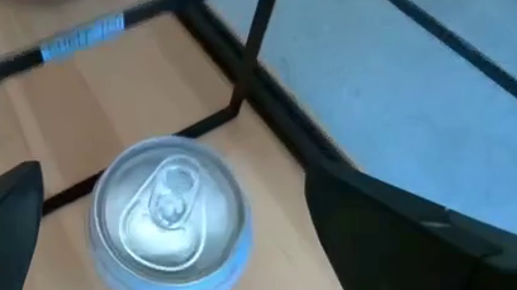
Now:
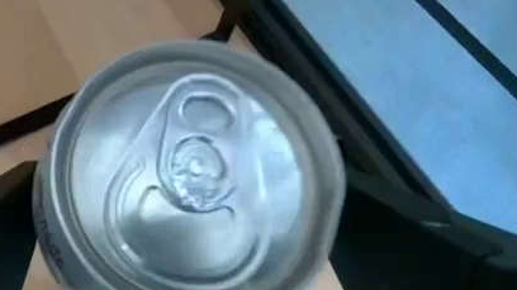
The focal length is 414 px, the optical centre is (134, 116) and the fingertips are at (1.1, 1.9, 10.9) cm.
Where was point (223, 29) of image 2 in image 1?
[233, 104]
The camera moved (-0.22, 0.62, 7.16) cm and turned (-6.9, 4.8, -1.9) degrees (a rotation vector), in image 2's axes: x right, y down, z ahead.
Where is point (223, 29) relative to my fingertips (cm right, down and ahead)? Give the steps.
In image 1: (233, 104)
Lens distortion: small
Corrected for the turn = (233, 104) rotated by (6.9, -4.8, 1.9) degrees = (199, 57)
Parallax in y = 57 - 29 = 28 px
Pixels from centre = 57 - 116 = -59 px
Depth = (focal length × move down - pixels from centre × move ahead) / parallax = (414 × 0.62 - (-59) × 7.16) / 28 = (256.68 - (-422.44)) / 28 = 679.12 / 28 = 24.3 cm
Right of the camera = (x - centre x) × depth / focal length = (223 - 134) × 24.3 / 414 = 5.2 cm
Down from the camera = (y - centre y) × depth / focal length = (29 - 116) × 24.3 / 414 = -5.1 cm
From the fingertips = (right, down, depth) - fingertips = (5.2, -5.1, 24.3) - (1.1, 1.9, 10.9) = (4.1, -7.0, 13.4) cm
Is that point where the fingertips would close? no
